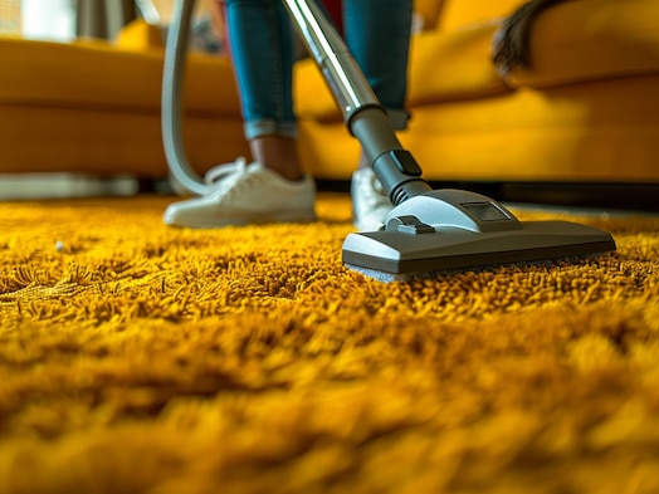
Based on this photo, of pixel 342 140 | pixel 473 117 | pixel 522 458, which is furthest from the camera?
pixel 342 140

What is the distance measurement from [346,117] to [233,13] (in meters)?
0.44

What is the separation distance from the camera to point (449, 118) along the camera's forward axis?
1.50m

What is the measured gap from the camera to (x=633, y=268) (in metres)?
0.59

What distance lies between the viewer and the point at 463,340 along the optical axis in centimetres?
38

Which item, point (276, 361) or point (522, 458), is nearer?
point (522, 458)

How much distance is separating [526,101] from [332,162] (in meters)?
0.74

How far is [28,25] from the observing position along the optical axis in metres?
3.48

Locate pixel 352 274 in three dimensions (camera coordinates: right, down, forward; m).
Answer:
(0.02, 0.03, 0.58)

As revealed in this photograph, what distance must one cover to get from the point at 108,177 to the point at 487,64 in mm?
1840

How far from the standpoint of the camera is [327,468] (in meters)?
0.25

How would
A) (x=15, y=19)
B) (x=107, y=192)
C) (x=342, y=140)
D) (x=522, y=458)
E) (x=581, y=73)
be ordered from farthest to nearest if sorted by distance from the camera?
(x=15, y=19)
(x=107, y=192)
(x=342, y=140)
(x=581, y=73)
(x=522, y=458)

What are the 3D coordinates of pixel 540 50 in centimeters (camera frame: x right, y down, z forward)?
(39, -37, 115)

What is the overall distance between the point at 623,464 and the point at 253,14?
98 cm

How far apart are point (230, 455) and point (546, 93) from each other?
3.88ft

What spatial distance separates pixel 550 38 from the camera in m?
1.13

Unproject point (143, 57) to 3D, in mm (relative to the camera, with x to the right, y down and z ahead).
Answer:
(-549, -563, 1875)

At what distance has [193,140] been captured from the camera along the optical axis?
79.5 inches

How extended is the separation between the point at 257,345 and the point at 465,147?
118cm

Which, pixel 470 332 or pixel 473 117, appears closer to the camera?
pixel 470 332

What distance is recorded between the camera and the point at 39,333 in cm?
42

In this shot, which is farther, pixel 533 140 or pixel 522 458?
pixel 533 140

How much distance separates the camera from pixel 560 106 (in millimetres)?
1240
